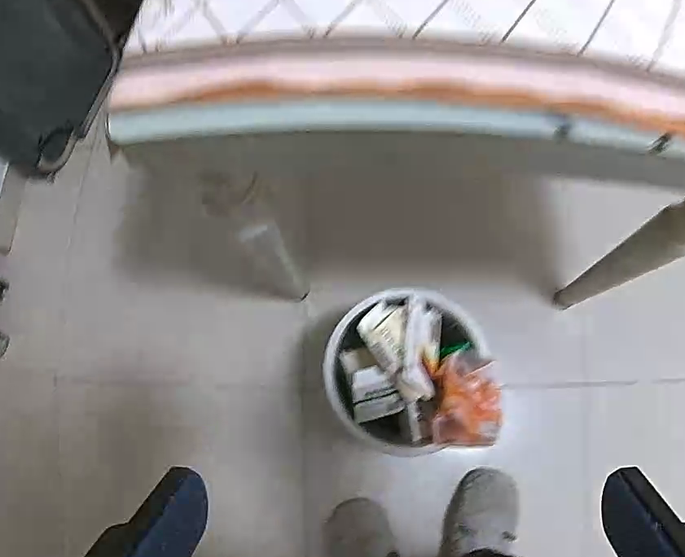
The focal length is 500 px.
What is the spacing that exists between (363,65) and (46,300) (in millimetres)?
1020

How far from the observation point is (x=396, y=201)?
1.070 meters

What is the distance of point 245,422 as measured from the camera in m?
0.952

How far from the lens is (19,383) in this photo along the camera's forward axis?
0.985 m

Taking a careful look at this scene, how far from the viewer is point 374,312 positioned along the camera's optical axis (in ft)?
2.363

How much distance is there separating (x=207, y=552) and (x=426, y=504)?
0.458 metres

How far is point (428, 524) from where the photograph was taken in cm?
88.6

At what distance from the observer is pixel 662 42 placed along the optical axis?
1.114ft

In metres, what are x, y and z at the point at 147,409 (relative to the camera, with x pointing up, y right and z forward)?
(-0.260, -0.412, 0.963)

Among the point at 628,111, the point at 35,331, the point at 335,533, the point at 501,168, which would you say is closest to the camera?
the point at 628,111

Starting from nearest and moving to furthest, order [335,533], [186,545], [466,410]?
[186,545], [466,410], [335,533]

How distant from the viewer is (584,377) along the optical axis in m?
0.954

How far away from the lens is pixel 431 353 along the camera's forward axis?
2.373 ft

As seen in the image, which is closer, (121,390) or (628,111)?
(628,111)

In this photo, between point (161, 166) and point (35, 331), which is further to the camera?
point (35, 331)

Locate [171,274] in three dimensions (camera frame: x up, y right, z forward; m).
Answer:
(0.013, -0.370, 1.040)

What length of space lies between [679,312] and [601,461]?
0.410m

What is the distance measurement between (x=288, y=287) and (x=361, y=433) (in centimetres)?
32.8

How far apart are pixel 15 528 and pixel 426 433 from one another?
986 millimetres

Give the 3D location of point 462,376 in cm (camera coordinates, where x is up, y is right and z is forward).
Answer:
(-13.6, 16.6, 67.3)

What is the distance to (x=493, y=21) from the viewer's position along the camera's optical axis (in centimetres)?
34.2

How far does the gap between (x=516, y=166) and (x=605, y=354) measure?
76.9 centimetres

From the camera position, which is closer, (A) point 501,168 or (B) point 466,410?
(A) point 501,168
